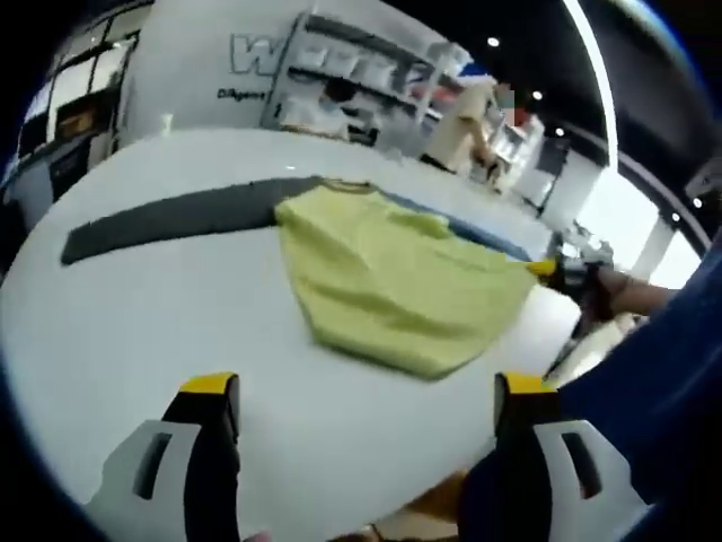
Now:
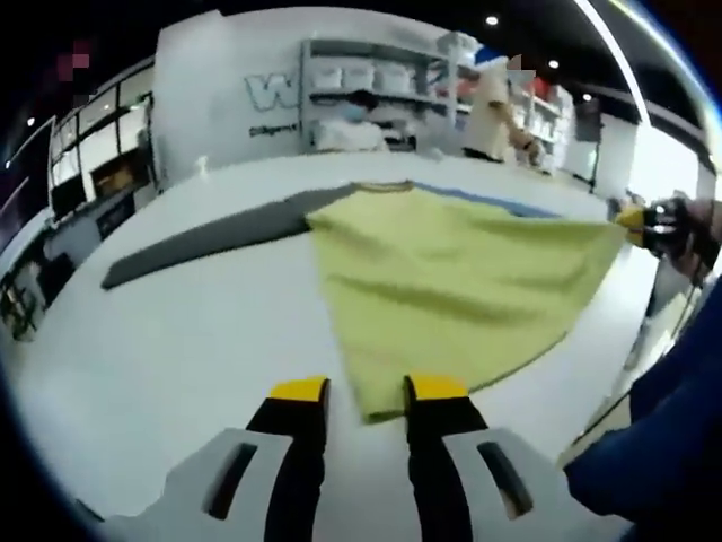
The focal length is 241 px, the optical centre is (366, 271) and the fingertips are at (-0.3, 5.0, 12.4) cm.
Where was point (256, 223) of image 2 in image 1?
[224, 208]
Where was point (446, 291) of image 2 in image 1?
[386, 301]
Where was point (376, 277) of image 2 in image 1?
[331, 279]
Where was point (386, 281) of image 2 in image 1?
[339, 285]
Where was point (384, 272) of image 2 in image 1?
[338, 275]
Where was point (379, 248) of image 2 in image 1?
[335, 250]
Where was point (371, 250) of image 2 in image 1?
[328, 251]
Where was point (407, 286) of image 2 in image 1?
[357, 292]
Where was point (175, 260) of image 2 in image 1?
[140, 239]
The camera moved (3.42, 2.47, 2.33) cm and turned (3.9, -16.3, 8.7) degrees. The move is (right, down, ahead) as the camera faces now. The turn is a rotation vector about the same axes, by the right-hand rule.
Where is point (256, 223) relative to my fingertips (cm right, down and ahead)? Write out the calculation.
In image 1: (224, 208)
Lens distortion: too large to triangulate
Estimated depth: about 30.5 cm
Right of the camera: about -15.3 cm
Down from the camera: about -6.7 cm
Offset = (right, down, depth) - fingertips = (-15.3, -6.7, 30.5) - (-0.3, 5.0, 12.4) = (-15.0, -11.7, 18.1) cm
Would closing now pinch that exact spot? no
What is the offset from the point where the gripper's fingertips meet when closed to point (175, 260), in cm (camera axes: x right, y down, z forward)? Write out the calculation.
In image 1: (140, 239)
Lens distortion: too large to triangulate
Estimated depth: about 22.5 cm
Right of the camera: about -23.3 cm
Down from the camera: about -1.4 cm
Offset = (right, down, depth) - fingertips = (-23.3, -1.4, 22.5) - (-0.3, 5.0, 12.4) = (-23.0, -6.4, 10.1) cm
Would closing now pinch that exact spot? no
